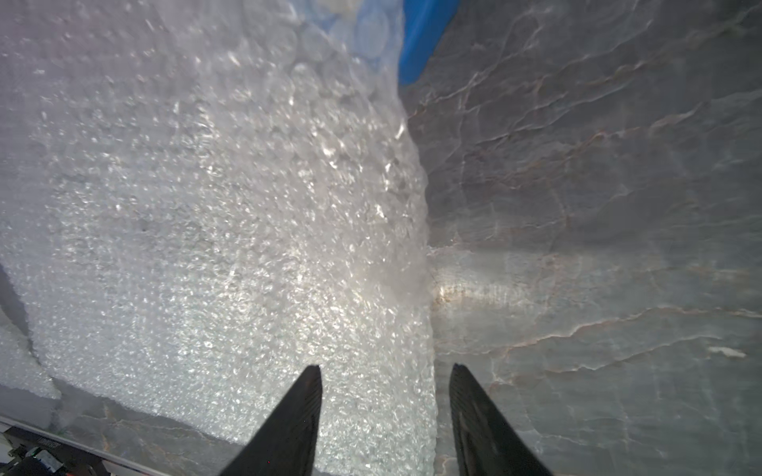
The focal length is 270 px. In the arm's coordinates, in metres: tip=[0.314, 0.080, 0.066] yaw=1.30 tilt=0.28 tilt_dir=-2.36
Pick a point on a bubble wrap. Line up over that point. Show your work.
Bubble wrap: at (212, 179)
Going straight down, the gripper lands at: (410, 294)
Error right in the image: about -0.117 m
Error up in the image: about 0.056 m
Image right, in the arm's axes = (cos(yaw), sin(yaw)) = (cos(1.30), sin(1.30)) = (0.267, 0.964)
Image up, in the arm's axes = (-sin(yaw), cos(yaw)) = (-0.964, 0.267)
Move = error right * image right + error up * image up = -0.117 * (0.267, 0.964) + 0.056 * (-0.964, 0.267) = (-0.085, -0.098) m
Target = tip + move = (0.314, 0.080) + (-0.085, -0.098) = (0.229, -0.018) m
Distance to move = sqrt((-0.085)^2 + (-0.098)^2) = 0.130 m
Already lined up (within 0.02 m)? 0.130 >= 0.02, so no
